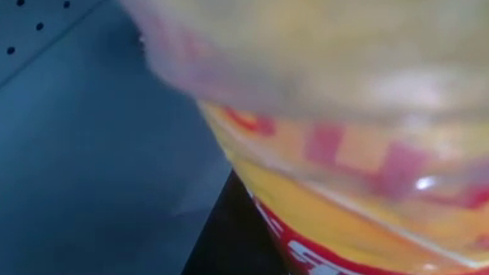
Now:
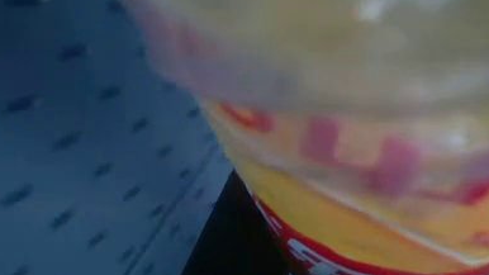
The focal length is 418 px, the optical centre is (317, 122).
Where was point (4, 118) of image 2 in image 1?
out of view
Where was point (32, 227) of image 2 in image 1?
out of view
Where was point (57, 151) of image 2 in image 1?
out of view
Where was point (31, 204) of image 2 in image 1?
out of view
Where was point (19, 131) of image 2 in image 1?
out of view
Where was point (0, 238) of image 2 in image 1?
out of view
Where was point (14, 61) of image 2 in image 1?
out of view
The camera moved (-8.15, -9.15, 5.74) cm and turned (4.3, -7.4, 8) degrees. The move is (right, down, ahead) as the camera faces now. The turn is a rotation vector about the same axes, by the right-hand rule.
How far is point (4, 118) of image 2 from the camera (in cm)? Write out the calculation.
In image 1: out of view, so can't triangulate
Depth ≈ 13.8 cm
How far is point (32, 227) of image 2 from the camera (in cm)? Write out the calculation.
In image 1: out of view, so can't triangulate
Depth ≈ 15.9 cm
